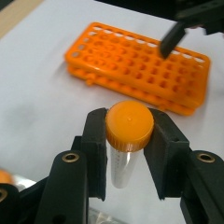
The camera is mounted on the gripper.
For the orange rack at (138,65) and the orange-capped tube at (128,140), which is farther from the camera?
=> The orange rack
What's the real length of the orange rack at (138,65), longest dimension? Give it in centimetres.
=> 24.5 cm
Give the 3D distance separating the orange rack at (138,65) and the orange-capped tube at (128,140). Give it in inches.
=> 11.1 in
